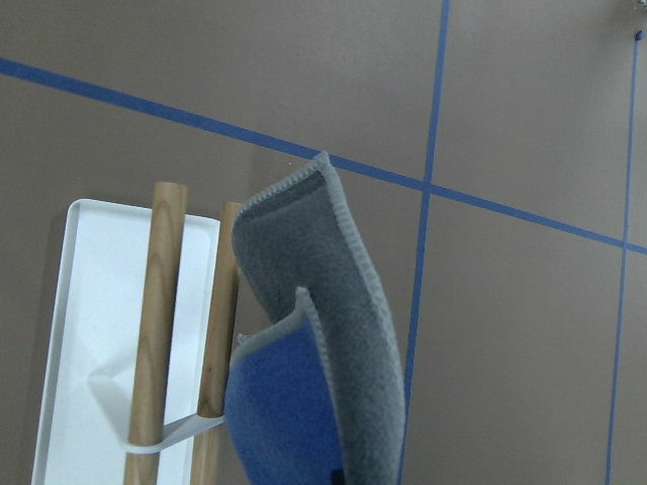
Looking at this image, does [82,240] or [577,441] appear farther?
[577,441]

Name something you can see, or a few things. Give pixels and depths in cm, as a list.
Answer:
- dowel bars (162, 304): 14.8 cm

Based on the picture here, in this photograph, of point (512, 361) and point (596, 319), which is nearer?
point (512, 361)

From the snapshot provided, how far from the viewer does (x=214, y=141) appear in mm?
358

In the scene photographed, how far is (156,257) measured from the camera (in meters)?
0.149

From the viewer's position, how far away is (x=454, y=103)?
50.3cm

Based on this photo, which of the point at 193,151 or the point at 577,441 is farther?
the point at 577,441

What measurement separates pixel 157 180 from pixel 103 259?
6.6cm

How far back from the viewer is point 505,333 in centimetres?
55.4

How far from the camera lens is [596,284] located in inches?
26.19

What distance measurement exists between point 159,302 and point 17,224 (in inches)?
7.88

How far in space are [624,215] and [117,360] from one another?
2.358 ft

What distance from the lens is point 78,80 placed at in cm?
30.7

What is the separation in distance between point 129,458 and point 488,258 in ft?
1.516

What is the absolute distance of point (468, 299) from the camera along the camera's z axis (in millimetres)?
518

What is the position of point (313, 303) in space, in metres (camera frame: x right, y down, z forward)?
(-0.003, 0.015, 0.120)

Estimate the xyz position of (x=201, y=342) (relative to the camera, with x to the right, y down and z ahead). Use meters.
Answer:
(-0.091, 0.072, 0.352)

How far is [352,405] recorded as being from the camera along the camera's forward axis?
4.35 inches
